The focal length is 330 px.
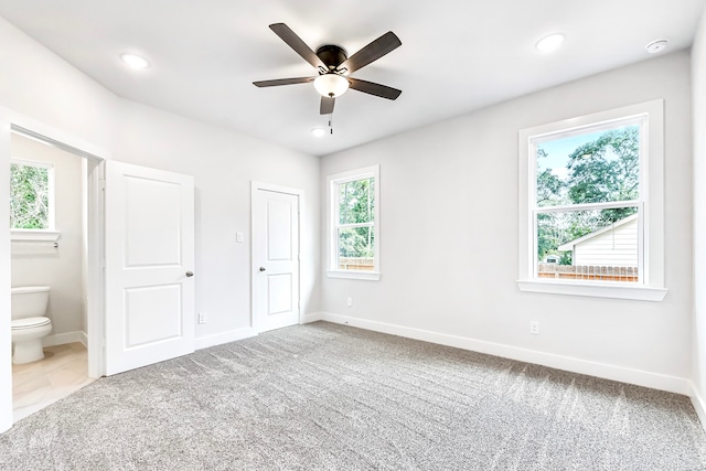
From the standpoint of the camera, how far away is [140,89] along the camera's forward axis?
309cm

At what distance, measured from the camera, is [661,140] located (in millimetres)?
2600

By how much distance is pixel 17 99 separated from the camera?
7.22 ft

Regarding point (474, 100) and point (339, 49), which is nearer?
point (339, 49)

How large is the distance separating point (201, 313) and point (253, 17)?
3.08 meters

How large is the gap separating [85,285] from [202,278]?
1.60 meters

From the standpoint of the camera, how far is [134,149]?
336 cm

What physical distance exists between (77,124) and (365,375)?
328 centimetres

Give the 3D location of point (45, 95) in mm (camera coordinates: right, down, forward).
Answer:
(-2280, -1039, 2426)

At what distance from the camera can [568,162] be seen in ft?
10.2

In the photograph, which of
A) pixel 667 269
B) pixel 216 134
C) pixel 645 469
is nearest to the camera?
pixel 645 469

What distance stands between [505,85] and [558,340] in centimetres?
243

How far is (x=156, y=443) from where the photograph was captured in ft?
6.39

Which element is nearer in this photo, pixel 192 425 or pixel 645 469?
pixel 645 469

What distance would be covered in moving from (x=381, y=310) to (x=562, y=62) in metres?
3.32

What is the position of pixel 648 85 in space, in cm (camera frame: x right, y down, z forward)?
(241, -122, 267)

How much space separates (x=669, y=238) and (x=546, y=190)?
99cm

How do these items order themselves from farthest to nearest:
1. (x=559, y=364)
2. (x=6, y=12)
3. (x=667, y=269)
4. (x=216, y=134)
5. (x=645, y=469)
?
(x=216, y=134)
(x=559, y=364)
(x=667, y=269)
(x=6, y=12)
(x=645, y=469)

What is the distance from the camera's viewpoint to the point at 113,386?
9.00ft

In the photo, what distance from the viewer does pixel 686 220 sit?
2.51 metres

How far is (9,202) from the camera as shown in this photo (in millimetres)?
2145

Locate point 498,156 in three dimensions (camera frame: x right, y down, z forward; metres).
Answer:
(1.53, -0.84, 3.46)

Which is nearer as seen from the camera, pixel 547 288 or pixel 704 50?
pixel 704 50
